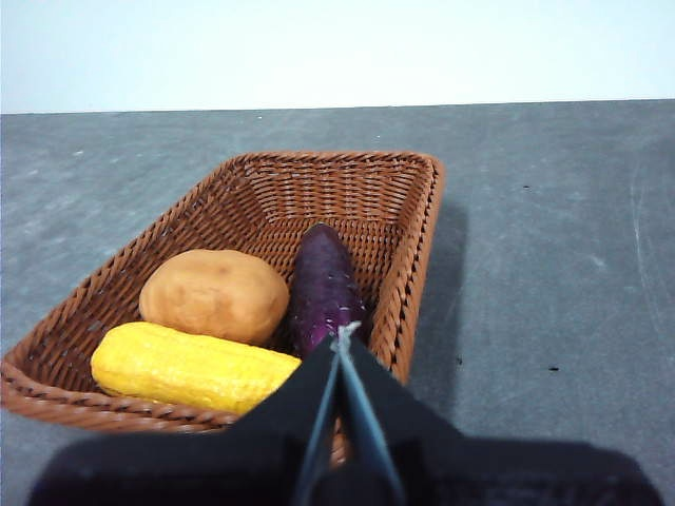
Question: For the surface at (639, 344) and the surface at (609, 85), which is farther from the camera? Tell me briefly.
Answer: It would be the surface at (609, 85).

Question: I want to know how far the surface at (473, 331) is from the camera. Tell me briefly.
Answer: I'd say 12.0 inches.

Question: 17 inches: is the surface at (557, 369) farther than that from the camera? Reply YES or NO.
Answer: NO

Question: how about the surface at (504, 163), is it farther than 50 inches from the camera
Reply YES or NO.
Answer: NO

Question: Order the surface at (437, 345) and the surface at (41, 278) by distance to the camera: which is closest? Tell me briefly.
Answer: The surface at (437, 345) is nearer the lens.

